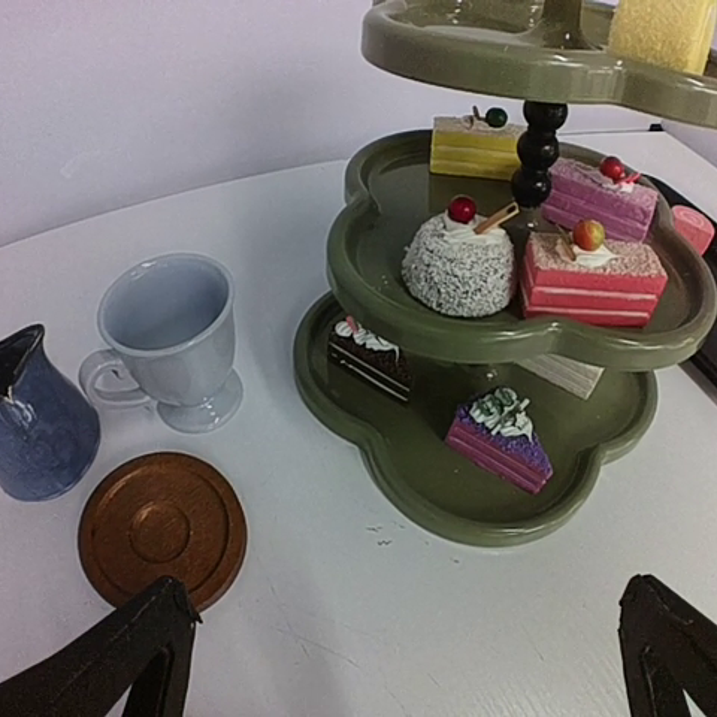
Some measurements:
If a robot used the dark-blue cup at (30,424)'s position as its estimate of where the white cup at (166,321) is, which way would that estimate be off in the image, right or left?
left
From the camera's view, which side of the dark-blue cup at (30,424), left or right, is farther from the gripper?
left
